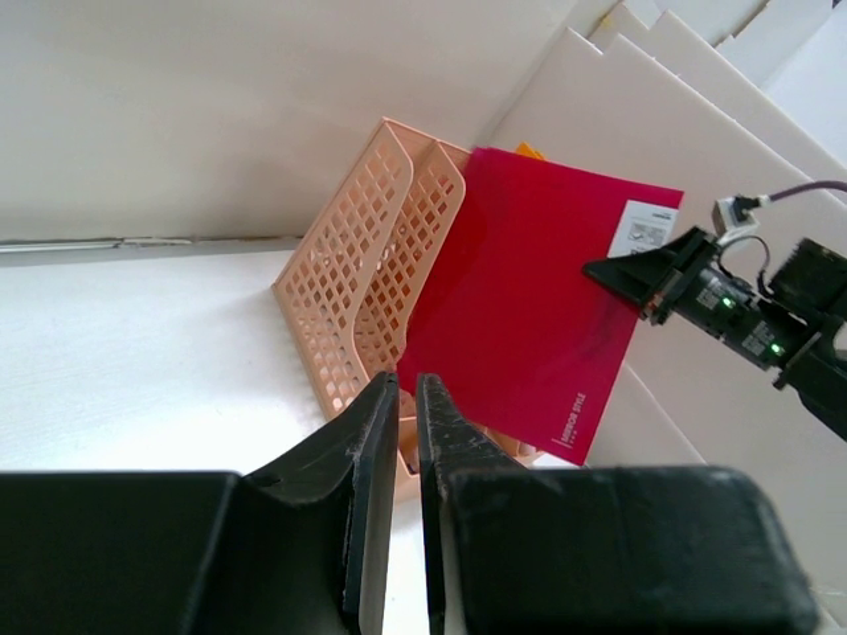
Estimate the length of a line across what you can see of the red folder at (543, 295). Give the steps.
Real size ~ 23.2 cm
Edges: (439, 257), (631, 328)
Size in pixels = sqrt((631 - 439)**2 + (328 - 257)**2) = 205 px
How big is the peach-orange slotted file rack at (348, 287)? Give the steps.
Real size ~ 31.3 cm
Edges: (311, 383), (415, 130)
Size in pixels = sqrt((415 - 311)**2 + (383 - 130)**2) = 274 px
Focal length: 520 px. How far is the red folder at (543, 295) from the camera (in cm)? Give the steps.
Distance from the camera = focal length * real size / size in pixels = 520 * 23.2 / 205 = 58.8 cm
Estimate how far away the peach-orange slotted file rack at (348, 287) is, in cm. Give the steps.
Distance from the camera = focal length * real size / size in pixels = 520 * 31.3 / 274 = 59.4 cm
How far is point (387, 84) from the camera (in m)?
0.675
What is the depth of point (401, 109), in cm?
73.7
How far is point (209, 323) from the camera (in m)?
0.586
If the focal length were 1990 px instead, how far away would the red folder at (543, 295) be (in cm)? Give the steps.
Distance from the camera = focal length * real size / size in pixels = 1990 * 23.2 / 205 = 225.2 cm
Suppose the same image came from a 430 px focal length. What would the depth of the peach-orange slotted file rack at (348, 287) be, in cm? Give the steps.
Distance from the camera = focal length * real size / size in pixels = 430 * 31.3 / 274 = 49.1 cm
